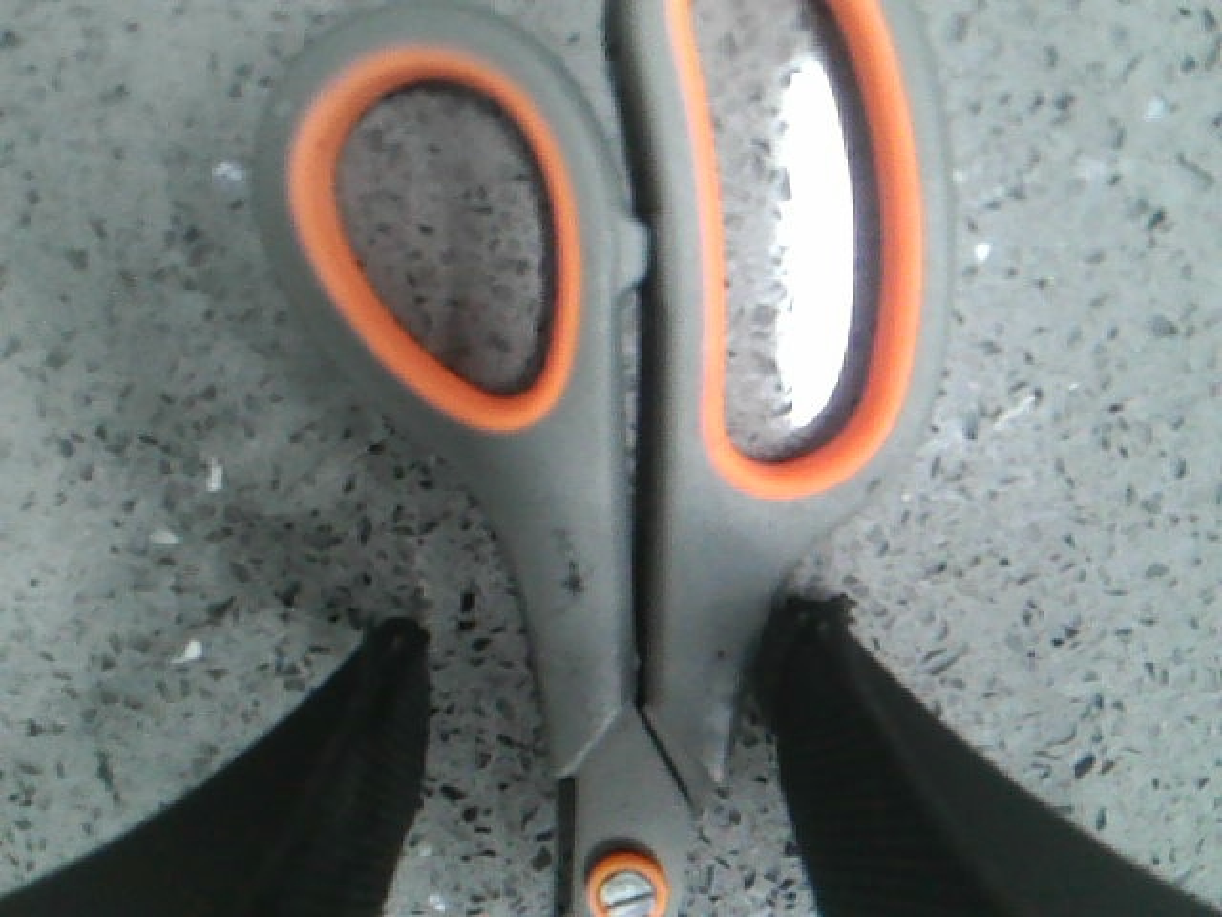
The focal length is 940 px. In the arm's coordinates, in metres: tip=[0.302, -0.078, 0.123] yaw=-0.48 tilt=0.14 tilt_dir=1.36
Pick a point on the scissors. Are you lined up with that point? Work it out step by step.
Scissors: pixel (589, 459)
Spot straight below the gripper: (609, 685)
Offset right in the image ≈ -0.004 m
Offset up in the image ≈ 0.029 m
Image right, in the arm's axes = (cos(yaw), sin(yaw)) = (cos(-0.48), sin(-0.48)) = (0.887, -0.462)
Image up, in the arm's axes = (-sin(yaw), cos(yaw)) = (0.462, 0.887)
Move = offset right × image right + offset up × image up = -0.004 × (0.887, -0.462) + 0.029 × (0.462, 0.887) = (0.010, 0.028) m
Goal = tip + move = (0.302, -0.078) + (0.010, 0.028) = (0.312, -0.050) m
Distance to move = √(0.010² + 0.028²) = 0.030 m
Lined up (within 0.02 m)? 0.030 ≥ 0.02, so no
